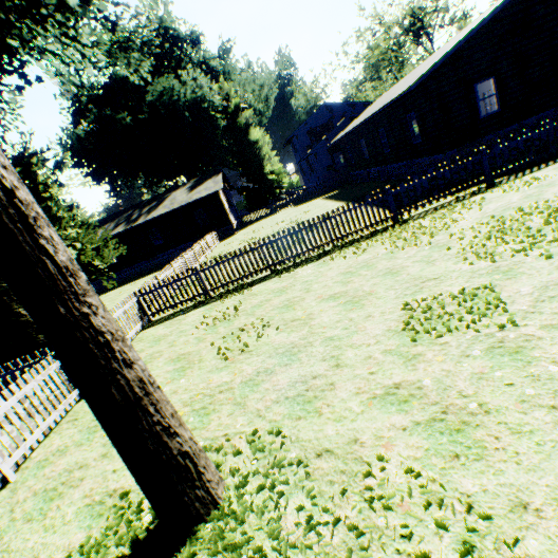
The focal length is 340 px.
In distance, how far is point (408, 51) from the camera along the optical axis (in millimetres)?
78874

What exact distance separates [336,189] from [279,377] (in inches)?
1349

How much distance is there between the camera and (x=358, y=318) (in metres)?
6.36

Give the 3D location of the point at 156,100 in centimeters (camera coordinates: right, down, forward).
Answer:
(-1451, -2114, 4194)

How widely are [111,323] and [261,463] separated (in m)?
2.32

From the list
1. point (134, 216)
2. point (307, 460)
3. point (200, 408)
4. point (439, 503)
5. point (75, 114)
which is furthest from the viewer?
point (75, 114)

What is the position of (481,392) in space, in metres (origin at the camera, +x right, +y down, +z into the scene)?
(2.20, 1.24, 3.56)

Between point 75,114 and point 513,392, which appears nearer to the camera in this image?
point 513,392

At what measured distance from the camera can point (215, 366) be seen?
693 centimetres

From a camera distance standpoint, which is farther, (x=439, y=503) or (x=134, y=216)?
(x=134, y=216)

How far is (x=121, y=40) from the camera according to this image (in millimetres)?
28447

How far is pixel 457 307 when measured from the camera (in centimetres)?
536

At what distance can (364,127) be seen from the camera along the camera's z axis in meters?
27.1

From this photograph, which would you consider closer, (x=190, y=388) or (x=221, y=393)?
(x=221, y=393)

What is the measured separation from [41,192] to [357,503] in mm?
14760

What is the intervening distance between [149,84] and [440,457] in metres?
50.9

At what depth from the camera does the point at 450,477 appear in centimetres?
283

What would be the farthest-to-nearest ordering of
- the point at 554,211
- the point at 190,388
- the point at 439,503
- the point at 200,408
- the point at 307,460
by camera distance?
the point at 554,211 > the point at 190,388 > the point at 200,408 > the point at 307,460 > the point at 439,503

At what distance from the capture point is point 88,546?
368 centimetres

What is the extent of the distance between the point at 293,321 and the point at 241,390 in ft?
7.53

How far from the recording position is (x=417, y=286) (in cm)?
662

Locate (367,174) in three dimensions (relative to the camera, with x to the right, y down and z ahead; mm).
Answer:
(8110, -9434, 31201)

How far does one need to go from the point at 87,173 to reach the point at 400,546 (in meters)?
54.4
